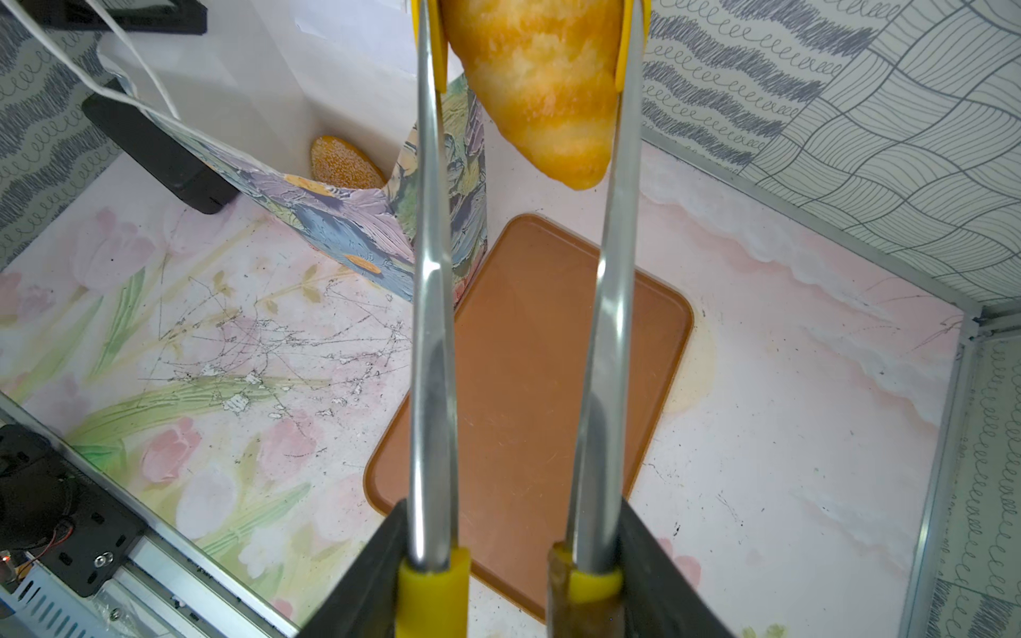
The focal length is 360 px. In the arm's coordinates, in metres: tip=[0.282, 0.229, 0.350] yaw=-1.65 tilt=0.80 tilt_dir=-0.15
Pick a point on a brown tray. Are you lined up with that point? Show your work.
Brown tray: at (522, 320)
Going straight down, the gripper lands at: (488, 461)
Error right in the picture ≈ 0.041 m
Error up in the picture ≈ 0.156 m
Picture right, in the arm's axes = (cos(yaw), sin(yaw)) = (cos(-1.65), sin(-1.65)) = (-0.079, -0.997)
Picture up, in the arm's axes = (-sin(yaw), cos(yaw)) = (0.997, -0.079)
Move = error right × picture right + error up × picture up = 0.041 × (-0.079, -0.997) + 0.156 × (0.997, -0.079) = (0.152, -0.053) m
Target = tip + move = (0.282, 0.229) + (0.152, -0.053) = (0.434, 0.176) m
Distance to move = √(0.152² + (-0.053)²) = 0.161 m
Lined up (within 0.02 m)? 0.161 ≥ 0.02, so no
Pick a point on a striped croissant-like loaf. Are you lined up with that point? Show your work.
Striped croissant-like loaf: at (536, 49)
Going straight down, the gripper lands at: (488, 461)
Error right in the picture ≈ 0.005 m
Error up in the picture ≈ 0.112 m
Picture right, in the arm's axes = (cos(yaw), sin(yaw)) = (cos(-1.65), sin(-1.65)) = (-0.079, -0.997)
Picture up, in the arm's axes = (-sin(yaw), cos(yaw)) = (0.997, -0.079)
Move = error right × picture right + error up × picture up = 0.005 × (-0.079, -0.997) + 0.112 × (0.997, -0.079) = (0.111, -0.014) m
Target = tip + move = (0.282, 0.229) + (0.111, -0.014) = (0.393, 0.215) m
Distance to move = √(0.111² + (-0.014)²) = 0.112 m
Lined up (within 0.02 m)? 0.112 ≥ 0.02, so no
